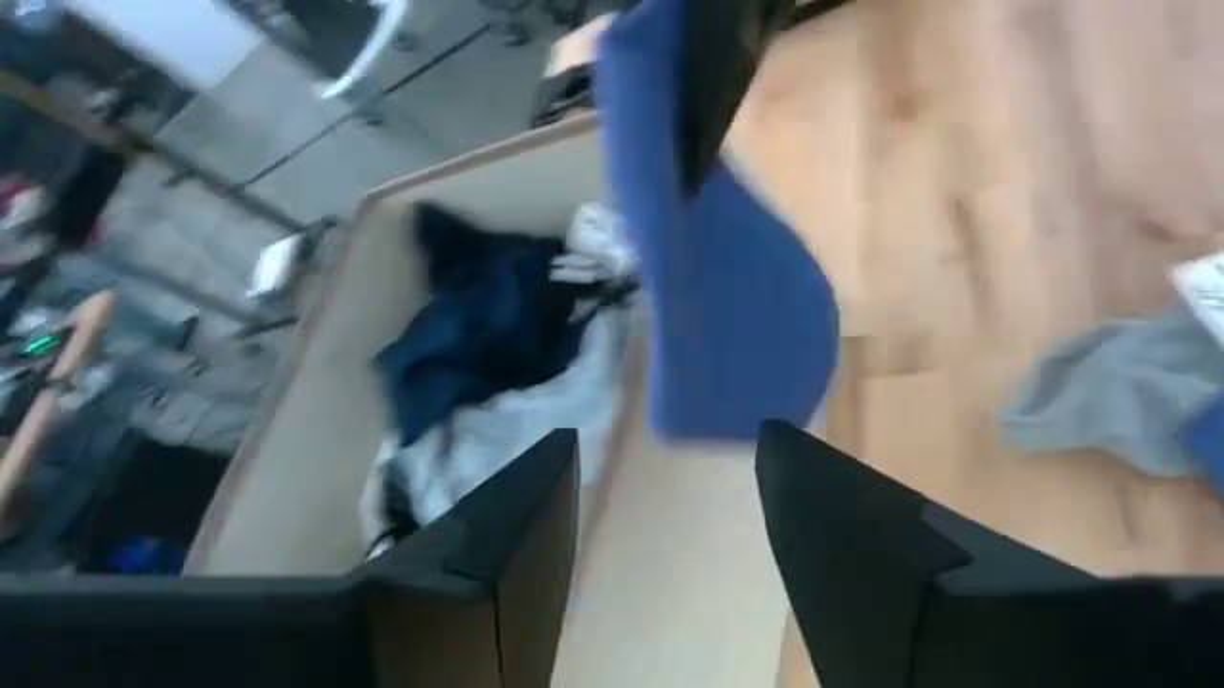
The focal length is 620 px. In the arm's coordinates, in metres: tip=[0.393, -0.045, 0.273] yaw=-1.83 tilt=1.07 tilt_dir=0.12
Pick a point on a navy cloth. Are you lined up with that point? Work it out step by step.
Navy cloth: at (733, 278)
Where the gripper would land if it went straight down: (957, 658)
Error right in the image ≈ 0.007 m, ignoring height (the point only appears left of the landing spot because of the viewpoint)
Error up in the image ≈ 0.054 m
Image right, in the arm's axes = (cos(yaw), sin(yaw)) = (cos(-1.83), sin(-1.83)) = (-0.256, -0.967)
Image up, in the arm's axes = (-sin(yaw), cos(yaw)) = (0.967, -0.256)
Move = error right * image right + error up * image up = 0.007 * (-0.256, -0.967) + 0.054 * (0.967, -0.256) = (0.050, -0.021) m
Target = tip + move = (0.393, -0.045) + (0.050, -0.021) = (0.443, -0.066) m
Distance to move = sqrt(0.050^2 + (-0.021)^2) = 0.054 m
Lined up (within 0.02 m)? 0.054 >= 0.02, so no
